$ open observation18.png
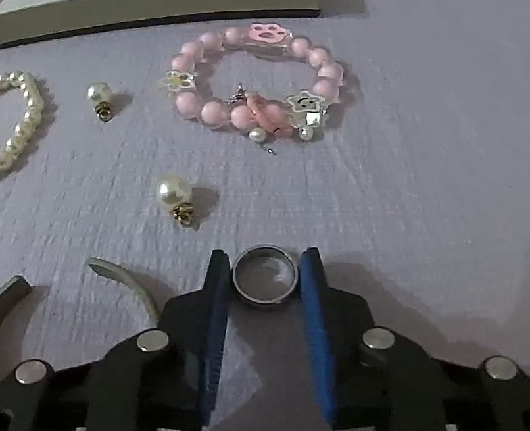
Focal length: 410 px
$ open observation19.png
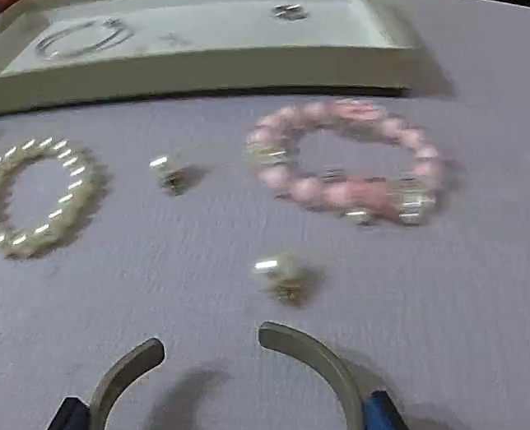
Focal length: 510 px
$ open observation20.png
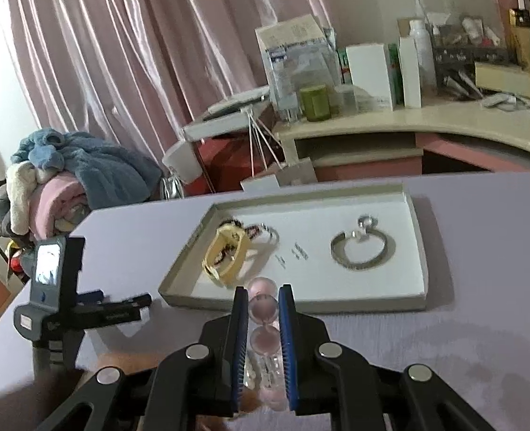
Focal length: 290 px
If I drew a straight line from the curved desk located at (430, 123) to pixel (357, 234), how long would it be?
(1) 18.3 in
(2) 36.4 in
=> (1)
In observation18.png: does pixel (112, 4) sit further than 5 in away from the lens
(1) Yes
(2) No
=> (1)
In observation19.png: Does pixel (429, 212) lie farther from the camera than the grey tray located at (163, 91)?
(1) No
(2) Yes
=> (1)
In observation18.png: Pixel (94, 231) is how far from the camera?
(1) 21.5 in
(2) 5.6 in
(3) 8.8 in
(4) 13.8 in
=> (2)
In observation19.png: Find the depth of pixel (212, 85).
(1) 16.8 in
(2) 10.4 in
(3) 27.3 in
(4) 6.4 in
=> (2)
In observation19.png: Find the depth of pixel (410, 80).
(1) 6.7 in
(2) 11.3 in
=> (2)
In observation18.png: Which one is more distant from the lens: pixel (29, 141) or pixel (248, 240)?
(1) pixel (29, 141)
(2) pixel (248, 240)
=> (1)
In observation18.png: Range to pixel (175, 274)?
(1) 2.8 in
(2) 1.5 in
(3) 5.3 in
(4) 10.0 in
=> (3)
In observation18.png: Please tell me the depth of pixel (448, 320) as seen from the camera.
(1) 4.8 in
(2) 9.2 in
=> (1)
